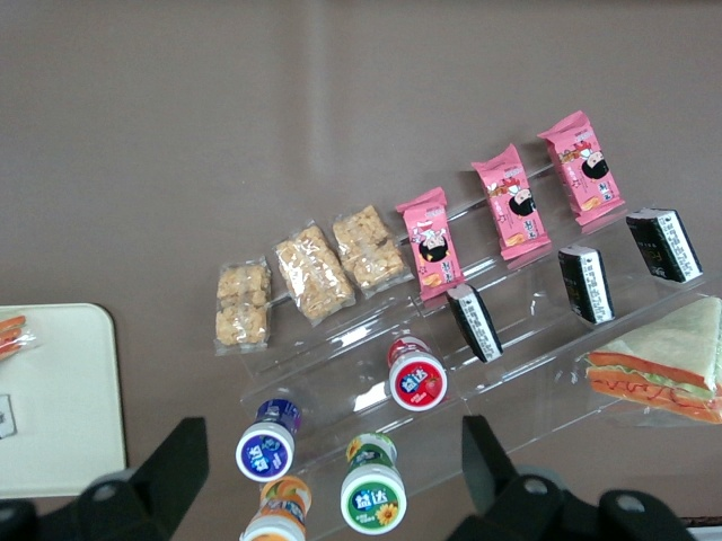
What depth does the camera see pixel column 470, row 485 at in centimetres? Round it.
It's about 13 cm away.
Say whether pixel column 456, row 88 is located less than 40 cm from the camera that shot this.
Nope
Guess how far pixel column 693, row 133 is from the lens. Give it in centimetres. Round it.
It's about 56 cm away.
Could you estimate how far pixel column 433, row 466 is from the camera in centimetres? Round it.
Its depth is about 60 cm.
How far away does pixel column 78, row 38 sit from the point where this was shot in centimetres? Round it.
Depth: 55 cm.
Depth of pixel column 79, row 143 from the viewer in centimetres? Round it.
Depth: 56 cm.
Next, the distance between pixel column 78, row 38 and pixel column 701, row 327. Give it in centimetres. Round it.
My estimate is 76 cm.
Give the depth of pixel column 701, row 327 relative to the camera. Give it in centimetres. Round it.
Roughly 38 cm from the viewpoint.
